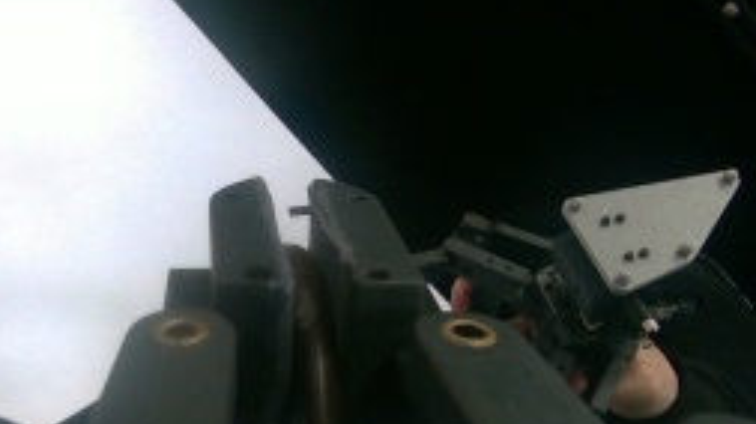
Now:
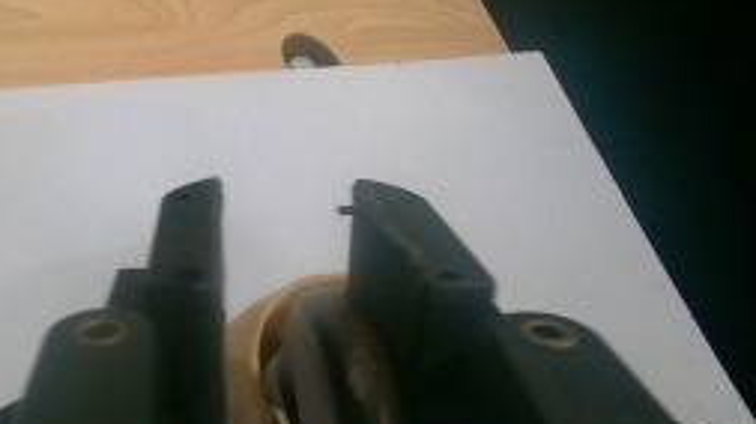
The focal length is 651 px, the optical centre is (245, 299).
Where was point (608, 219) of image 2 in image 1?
[209, 71]
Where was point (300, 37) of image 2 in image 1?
out of view
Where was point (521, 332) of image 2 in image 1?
on the gripper
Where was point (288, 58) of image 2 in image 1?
out of view
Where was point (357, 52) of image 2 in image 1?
out of view
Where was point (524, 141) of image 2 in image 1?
[112, 10]
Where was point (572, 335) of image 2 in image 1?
on the gripper
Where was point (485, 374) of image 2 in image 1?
on the gripper
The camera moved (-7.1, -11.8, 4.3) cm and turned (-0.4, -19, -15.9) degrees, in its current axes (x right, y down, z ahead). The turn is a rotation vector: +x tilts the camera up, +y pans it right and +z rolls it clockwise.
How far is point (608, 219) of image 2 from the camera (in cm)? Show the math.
Match in image 1: (209, 71)
Lens distortion: small
With the camera's turn undone = (209, 71) rotated by (0.4, 19, 15.9) degrees = (497, 83)
Parallax in y = 83 - 219 = -136 px
Pixels from centre = 83 - 299 = -216 px
Depth = (focal length × move down - pixels from centre × move ahead) / parallax = (651 × (-11.8) - (-216) × 4.3) / (-136) = (-7681.8 - (-928.8)) / (-136) = -6753 / (-136) = 49.7 cm
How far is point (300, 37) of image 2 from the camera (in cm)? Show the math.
Match in image 1: out of view, so can't triangulate
Depth ≈ 41.6 cm
